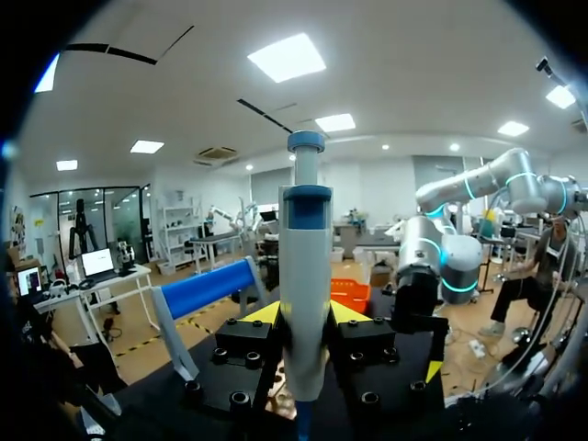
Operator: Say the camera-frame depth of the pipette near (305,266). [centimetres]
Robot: 8.6
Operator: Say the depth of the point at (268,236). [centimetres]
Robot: 263.0
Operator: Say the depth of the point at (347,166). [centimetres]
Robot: 521.6
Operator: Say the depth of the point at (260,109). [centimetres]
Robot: 236.9
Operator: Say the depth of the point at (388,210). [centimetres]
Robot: 500.2
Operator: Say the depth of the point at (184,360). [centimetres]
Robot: 26.5
